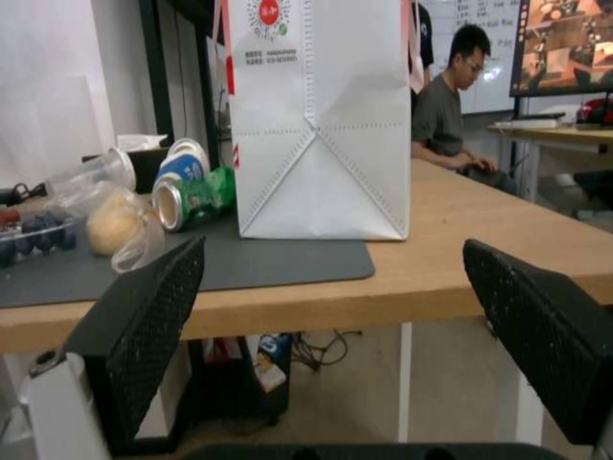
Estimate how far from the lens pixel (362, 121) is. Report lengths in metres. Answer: ~0.318 m.
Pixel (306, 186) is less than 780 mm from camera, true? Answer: Yes.
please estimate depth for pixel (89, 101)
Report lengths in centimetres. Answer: ~81.8 cm.
